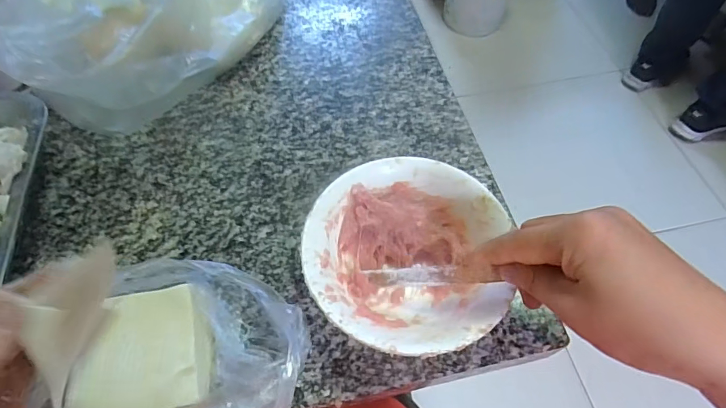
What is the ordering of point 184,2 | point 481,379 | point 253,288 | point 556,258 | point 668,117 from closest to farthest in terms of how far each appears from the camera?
point 556,258, point 253,288, point 184,2, point 481,379, point 668,117

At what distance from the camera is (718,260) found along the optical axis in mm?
1225

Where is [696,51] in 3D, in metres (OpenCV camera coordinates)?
(1.121, -0.512, 1.468)

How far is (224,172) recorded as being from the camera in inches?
15.78

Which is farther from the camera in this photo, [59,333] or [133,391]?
[133,391]

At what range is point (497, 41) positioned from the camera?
153.6 centimetres

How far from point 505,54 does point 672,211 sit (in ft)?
2.38

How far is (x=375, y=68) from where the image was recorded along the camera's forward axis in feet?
1.54

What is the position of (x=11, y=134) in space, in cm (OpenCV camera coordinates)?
(-31.2, -6.2, 38.8)

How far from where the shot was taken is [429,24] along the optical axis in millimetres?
1614

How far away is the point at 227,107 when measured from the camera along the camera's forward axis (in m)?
0.44

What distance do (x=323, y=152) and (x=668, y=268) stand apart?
0.939 feet

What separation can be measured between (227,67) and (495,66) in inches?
50.34

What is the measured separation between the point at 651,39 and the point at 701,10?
0.17 metres

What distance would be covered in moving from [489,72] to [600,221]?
1443 millimetres

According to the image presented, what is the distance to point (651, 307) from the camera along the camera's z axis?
198 millimetres

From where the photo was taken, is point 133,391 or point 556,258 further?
point 133,391

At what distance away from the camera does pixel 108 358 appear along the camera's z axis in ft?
0.96

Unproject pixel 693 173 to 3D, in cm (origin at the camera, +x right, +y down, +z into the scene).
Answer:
(96.3, -9.0, 127.2)

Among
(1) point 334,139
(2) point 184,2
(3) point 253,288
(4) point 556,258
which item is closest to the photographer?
(4) point 556,258

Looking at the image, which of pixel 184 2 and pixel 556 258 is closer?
pixel 556 258

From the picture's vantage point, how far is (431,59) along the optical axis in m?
0.48

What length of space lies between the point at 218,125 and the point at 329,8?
0.693 ft
